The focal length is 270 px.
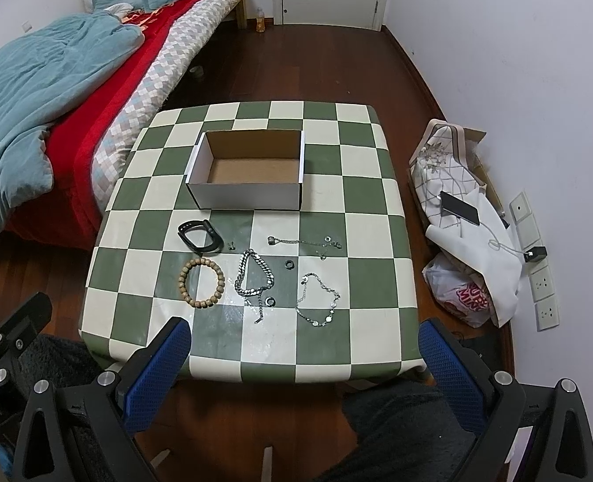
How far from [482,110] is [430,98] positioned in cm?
50.2

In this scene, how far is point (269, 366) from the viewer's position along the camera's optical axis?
34.4cm

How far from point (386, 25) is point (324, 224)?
7.639 ft

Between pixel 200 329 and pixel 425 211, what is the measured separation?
2.427 ft

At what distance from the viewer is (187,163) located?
0.50 m

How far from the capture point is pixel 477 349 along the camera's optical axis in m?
0.72

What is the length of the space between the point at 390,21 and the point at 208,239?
2343mm

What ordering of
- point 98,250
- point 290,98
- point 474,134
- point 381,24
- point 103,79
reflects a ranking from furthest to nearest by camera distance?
1. point 381,24
2. point 290,98
3. point 474,134
4. point 103,79
5. point 98,250

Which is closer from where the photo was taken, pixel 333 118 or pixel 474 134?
pixel 333 118

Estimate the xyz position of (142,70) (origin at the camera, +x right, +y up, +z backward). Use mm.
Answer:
(-504, 551, -649)

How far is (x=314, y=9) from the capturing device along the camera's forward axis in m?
1.66

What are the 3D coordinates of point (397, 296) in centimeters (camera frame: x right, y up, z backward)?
(15.3, -8.4, -38.7)

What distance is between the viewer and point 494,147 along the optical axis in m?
0.79

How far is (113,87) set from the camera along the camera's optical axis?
1.941 feet

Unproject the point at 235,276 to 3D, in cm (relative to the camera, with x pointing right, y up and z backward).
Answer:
(-9.1, -5.3, -40.1)

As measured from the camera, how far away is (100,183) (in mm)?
500

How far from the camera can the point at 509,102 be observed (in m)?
0.64

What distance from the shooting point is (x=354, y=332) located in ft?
1.20

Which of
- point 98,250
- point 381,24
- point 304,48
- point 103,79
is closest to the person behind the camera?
point 98,250

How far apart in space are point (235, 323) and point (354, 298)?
0.18 meters

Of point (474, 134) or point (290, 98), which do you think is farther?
point (290, 98)

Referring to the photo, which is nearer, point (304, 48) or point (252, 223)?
point (252, 223)

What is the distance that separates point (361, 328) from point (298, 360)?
0.10 meters
